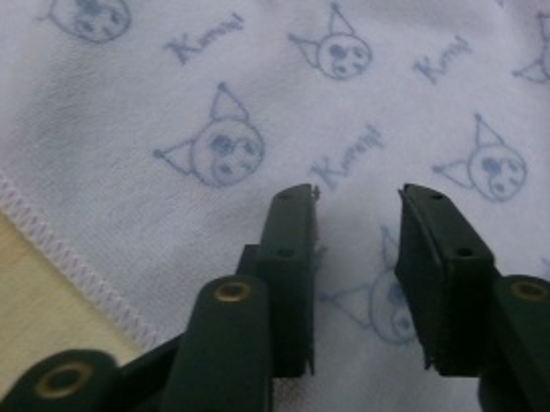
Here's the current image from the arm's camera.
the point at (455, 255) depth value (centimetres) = 7.1
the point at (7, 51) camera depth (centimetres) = 10.8
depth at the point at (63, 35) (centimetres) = 10.8
